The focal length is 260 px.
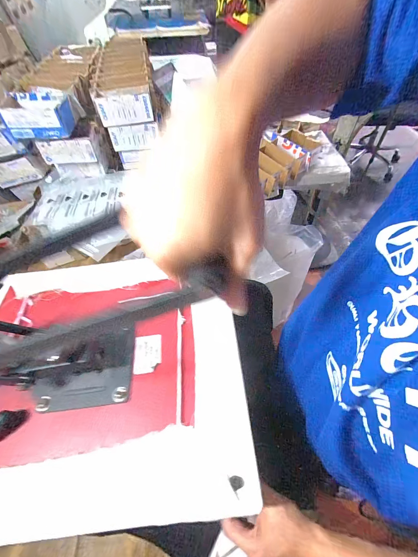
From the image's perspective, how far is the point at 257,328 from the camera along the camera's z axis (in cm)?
57.3

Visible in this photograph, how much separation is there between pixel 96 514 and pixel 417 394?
1.222 feet

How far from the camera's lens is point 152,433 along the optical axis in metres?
0.352

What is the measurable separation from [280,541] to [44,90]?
1.154m

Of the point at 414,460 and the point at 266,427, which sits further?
the point at 266,427

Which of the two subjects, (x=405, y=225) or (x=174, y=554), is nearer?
(x=405, y=225)

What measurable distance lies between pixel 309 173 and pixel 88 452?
113.5cm

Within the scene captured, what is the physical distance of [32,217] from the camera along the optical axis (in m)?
0.825

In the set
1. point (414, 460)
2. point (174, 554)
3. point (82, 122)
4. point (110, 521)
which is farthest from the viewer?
point (82, 122)

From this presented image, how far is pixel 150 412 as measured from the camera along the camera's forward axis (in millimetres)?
372

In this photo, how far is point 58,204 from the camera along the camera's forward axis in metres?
0.835

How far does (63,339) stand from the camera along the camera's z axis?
408 millimetres

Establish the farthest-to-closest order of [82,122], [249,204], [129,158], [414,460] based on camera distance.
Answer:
[129,158]
[82,122]
[414,460]
[249,204]

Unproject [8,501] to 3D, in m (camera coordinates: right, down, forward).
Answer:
(-0.249, 0.279, 0.330)

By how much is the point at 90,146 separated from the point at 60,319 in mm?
600

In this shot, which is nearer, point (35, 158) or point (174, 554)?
point (174, 554)

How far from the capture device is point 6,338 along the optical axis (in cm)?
36.7

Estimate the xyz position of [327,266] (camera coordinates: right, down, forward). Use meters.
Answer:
(0.861, -0.090, 1.839)

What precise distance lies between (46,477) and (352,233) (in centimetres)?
221.6

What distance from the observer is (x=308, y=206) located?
158.7cm

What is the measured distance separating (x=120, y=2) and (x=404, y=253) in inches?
97.70

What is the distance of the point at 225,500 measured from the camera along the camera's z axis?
1.020 ft

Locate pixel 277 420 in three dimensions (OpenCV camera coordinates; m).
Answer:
(0.131, 0.268, 0.486)
